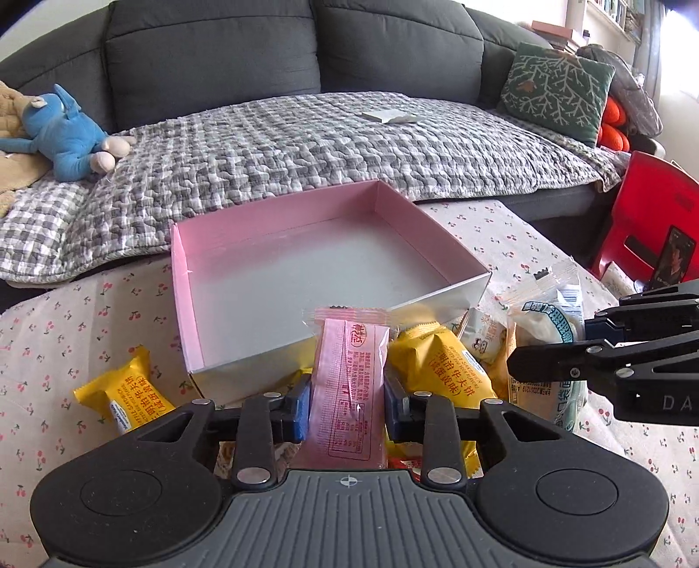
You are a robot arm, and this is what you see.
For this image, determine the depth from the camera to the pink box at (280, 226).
Approx. 36.7 centimetres
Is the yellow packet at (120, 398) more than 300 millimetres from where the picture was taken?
No
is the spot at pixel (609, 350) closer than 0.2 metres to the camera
Yes
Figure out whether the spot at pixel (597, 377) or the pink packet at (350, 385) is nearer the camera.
The spot at pixel (597, 377)
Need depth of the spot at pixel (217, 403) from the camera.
Approx. 21.5 centimetres
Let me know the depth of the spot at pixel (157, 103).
Approx. 57.6 centimetres
